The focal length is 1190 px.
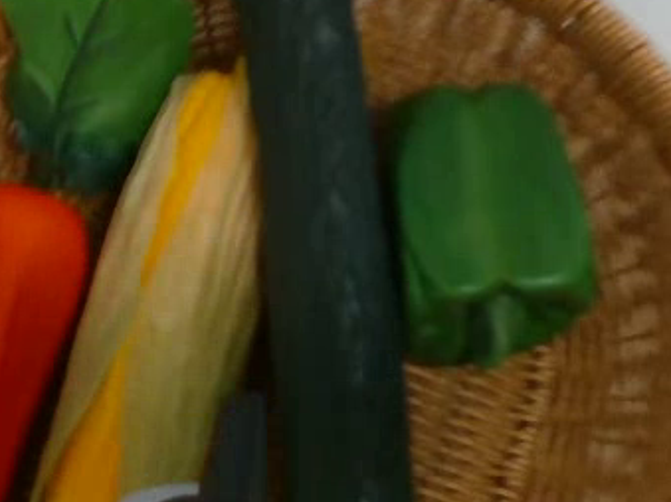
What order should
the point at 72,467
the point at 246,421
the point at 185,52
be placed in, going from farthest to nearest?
the point at 185,52 > the point at 72,467 > the point at 246,421

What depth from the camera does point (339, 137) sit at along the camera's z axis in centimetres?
34.7

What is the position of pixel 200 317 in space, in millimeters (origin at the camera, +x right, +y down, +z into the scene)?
(-39, 19, 347)

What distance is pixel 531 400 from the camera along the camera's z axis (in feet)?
1.319

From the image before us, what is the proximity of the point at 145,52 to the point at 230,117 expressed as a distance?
3.8cm

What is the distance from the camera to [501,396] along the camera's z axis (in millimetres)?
402

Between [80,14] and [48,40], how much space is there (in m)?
0.013

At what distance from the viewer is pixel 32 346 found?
0.356 meters

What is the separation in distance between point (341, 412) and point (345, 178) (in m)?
0.068

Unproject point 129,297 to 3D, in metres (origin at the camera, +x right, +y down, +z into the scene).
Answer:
(-0.060, 0.013, 0.345)

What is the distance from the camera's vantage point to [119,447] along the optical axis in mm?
329

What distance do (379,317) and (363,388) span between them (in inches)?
0.89

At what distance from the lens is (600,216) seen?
410 millimetres

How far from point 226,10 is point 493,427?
0.167 m

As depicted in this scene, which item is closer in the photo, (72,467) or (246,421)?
(246,421)

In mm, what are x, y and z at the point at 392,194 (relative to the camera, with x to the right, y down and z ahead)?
(18, -17, 370)

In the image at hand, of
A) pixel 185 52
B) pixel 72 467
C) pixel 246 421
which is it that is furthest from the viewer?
pixel 185 52

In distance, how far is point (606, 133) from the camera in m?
0.402

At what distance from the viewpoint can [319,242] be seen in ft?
1.120

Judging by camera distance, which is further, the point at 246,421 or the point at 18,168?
the point at 18,168

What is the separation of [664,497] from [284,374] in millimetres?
116

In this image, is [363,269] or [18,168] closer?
[363,269]

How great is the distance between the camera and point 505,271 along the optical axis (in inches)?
13.91
